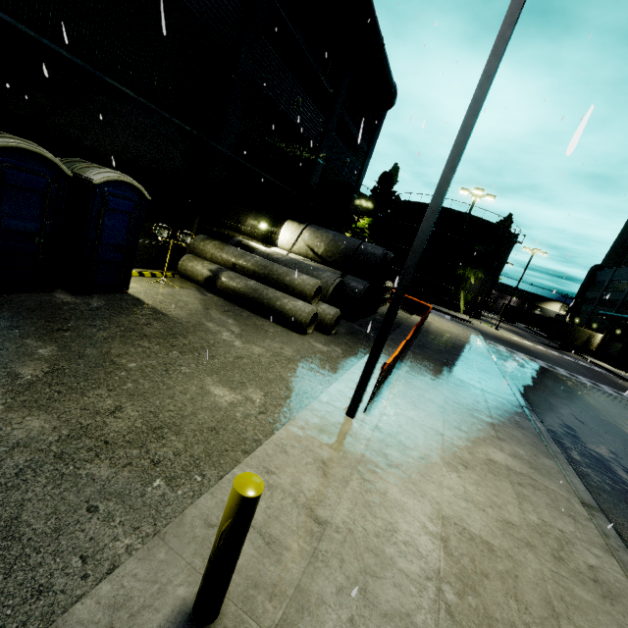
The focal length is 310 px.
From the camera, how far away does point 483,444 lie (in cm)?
673

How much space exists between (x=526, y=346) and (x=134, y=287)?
3533 cm

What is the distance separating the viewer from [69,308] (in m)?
6.68

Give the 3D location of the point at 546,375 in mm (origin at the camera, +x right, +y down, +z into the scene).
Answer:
(14331, 3787, 19391)

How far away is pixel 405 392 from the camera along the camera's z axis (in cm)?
812

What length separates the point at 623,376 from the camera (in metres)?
33.4

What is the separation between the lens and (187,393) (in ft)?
17.0

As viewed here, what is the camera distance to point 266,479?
3.83m

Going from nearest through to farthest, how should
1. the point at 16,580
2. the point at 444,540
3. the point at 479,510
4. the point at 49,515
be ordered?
the point at 16,580 < the point at 49,515 < the point at 444,540 < the point at 479,510

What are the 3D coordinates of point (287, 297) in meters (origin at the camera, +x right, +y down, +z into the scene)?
(-0.91, -0.55, 10.61)

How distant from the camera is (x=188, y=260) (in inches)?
468

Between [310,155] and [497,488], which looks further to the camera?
[310,155]

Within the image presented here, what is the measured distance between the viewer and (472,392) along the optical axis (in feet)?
33.0

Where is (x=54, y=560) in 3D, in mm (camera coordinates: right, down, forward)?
(-2070, 1968, 2504)

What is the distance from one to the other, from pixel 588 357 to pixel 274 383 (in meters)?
52.8

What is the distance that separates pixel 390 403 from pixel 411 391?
4.92 ft

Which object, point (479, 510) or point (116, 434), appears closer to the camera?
point (116, 434)

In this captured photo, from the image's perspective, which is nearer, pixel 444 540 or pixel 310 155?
pixel 444 540

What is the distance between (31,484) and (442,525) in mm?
4615

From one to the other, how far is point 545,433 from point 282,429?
25.8ft

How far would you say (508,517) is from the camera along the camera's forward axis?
466 centimetres

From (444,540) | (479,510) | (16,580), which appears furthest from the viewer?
(479,510)

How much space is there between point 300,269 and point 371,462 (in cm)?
935
